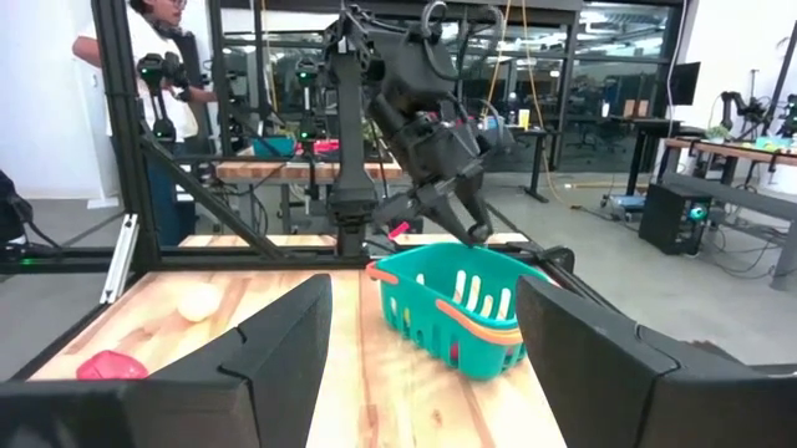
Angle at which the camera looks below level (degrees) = 21
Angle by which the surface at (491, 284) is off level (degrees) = 80
